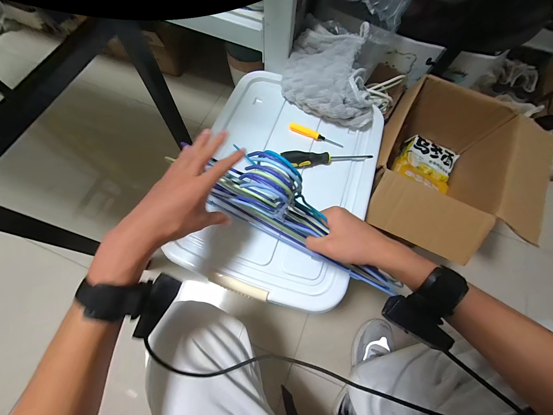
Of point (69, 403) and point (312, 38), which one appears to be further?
point (312, 38)

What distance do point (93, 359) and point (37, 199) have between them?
5.810ft

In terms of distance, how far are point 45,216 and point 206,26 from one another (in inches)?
65.92

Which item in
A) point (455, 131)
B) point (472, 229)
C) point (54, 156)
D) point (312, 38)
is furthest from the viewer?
point (54, 156)

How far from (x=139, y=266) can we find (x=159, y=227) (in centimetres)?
4.5

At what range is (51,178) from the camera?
1.468 metres

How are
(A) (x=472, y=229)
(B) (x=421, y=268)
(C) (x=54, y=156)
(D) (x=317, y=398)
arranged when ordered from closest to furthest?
(B) (x=421, y=268) → (A) (x=472, y=229) → (D) (x=317, y=398) → (C) (x=54, y=156)

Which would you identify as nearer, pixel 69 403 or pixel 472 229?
pixel 69 403

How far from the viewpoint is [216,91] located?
100.5cm

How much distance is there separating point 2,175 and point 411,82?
187.9 cm

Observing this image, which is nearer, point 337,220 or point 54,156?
point 337,220

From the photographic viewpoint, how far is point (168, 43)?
0.889 meters

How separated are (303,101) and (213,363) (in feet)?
1.745

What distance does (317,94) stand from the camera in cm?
52.7

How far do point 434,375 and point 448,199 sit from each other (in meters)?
0.319

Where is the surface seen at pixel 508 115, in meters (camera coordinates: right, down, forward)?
(0.587, -0.233, 0.607)

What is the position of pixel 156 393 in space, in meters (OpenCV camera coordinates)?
(-0.176, 0.273, 0.352)

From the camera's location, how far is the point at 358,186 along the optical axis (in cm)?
50.7

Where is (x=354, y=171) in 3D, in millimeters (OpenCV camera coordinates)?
(170, -79, 525)

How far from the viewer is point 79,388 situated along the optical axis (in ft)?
0.713

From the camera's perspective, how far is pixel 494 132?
0.658 m

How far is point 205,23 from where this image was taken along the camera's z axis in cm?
58.2

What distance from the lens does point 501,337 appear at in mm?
238
